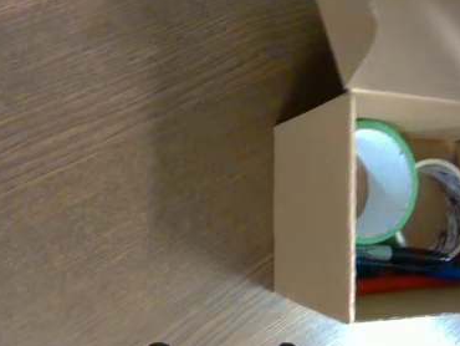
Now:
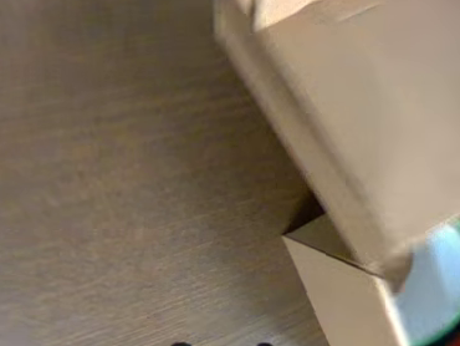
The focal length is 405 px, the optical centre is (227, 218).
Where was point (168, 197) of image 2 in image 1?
[75, 223]
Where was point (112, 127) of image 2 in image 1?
[10, 175]
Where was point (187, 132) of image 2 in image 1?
[78, 165]
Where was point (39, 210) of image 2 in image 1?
out of view
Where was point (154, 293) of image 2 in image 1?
[83, 309]
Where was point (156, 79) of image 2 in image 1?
[39, 126]
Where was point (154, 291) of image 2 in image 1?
[82, 308]
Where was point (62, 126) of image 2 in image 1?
out of view
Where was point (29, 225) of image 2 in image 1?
out of view
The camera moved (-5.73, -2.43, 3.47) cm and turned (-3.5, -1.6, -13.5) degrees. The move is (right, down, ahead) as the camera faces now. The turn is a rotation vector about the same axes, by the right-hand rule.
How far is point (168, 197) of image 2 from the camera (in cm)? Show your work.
Match in image 1: (75, 223)
Lens distortion: small
With the camera's turn undone = (75, 223) rotated by (3.5, 1.6, 13.5) degrees = (93, 164)
Disparity in x = 93 - 168 = -75 px
Pixels from centre = 93 - 227 = -134 px
Depth = (focal length · move right - pixels from centre · move ahead) / disparity = (405 · (-5.73) - (-134) · 3.47) / (-75) = (-2320.65 - (-464.98)) / (-75) = -1855.67 / (-75) = 24.7 cm
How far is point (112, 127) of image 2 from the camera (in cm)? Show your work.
Match in image 1: (10, 175)
Lens distortion: small
With the camera's turn undone = (10, 175) rotated by (3.5, 1.6, 13.5) degrees = (41, 103)
Disparity in x = 41 - 112 = -71 px
Pixels from centre = 41 - 227 = -186 px
Depth = (focal length · move right - pixels from centre · move ahead) / disparity = (405 · (-5.73) - (-186) · 3.47) / (-71) = (-2320.65 - (-645.42)) / (-71) = -1675.23 / (-71) = 23.6 cm
